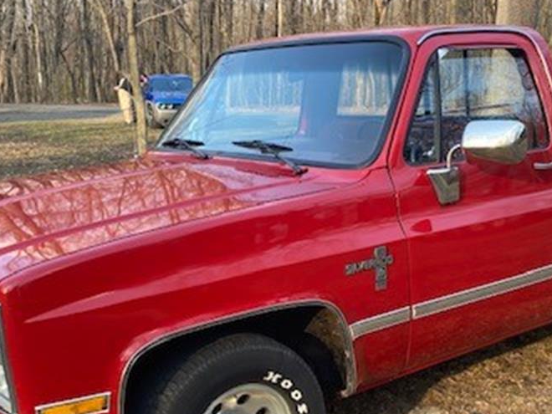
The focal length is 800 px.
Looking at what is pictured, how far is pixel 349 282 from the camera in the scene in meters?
3.27

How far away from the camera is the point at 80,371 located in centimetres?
270

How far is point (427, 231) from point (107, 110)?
29820mm

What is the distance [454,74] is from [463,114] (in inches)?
7.8

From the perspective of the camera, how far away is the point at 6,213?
130 inches

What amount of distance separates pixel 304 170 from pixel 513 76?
4.67 feet

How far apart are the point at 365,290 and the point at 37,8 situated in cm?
4839

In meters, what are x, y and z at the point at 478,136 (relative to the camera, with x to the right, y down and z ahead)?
(0.87, -0.30, 3.42)

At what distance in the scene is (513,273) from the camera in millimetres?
3893

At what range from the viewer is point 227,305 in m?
2.95

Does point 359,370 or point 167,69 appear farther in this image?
point 167,69

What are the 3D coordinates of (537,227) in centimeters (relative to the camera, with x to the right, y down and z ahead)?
(130, 10, 395)

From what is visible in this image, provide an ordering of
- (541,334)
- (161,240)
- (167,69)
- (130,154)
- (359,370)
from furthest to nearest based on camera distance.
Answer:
(167,69) > (130,154) > (541,334) > (359,370) > (161,240)

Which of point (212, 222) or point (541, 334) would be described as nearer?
point (212, 222)

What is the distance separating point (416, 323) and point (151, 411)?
50.6 inches

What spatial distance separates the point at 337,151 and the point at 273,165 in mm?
297

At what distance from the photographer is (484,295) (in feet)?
12.4

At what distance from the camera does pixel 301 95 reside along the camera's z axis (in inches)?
158

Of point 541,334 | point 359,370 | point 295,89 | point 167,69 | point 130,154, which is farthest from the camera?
point 167,69

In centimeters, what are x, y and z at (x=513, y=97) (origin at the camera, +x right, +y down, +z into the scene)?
(124, -57, 420)

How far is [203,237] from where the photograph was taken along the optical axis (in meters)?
2.93

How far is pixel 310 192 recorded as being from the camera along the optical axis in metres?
3.26

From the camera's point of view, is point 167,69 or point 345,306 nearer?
point 345,306
